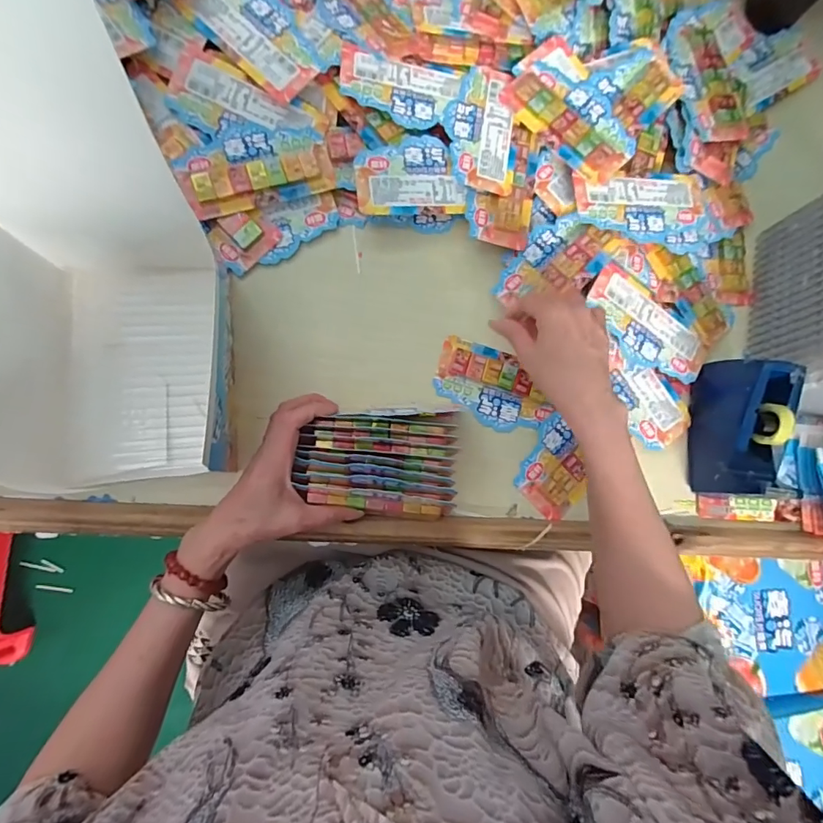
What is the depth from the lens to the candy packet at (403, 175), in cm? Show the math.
Edges: (356, 188), (465, 188)
True size across the view ≈ 11.0 cm
Size in pixels = 465 − 356 = 109 px
Focal length ≈ 460 px
Distance = focal length × true size / size in pixels = 460 × 11.0 / 109 = 46.4 cm
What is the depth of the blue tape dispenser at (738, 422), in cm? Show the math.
Edges: (745, 359), (745, 494)
True size across the view ≈ 13.3 cm
Size in pixels = 494 − 359 = 135 px
Distance = focal length × true size / size in pixels = 460 × 13.3 / 135 = 45.3 cm
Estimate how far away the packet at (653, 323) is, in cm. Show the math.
Edges: (593, 283), (699, 372)
True size across the view ≈ 14.4 cm
Size in pixels = √((699 − 593)² + (372 − 283)²) = 138 px
Distance = focal length × true size / size in pixels = 460 × 14.4 / 138 = 48.0 cm
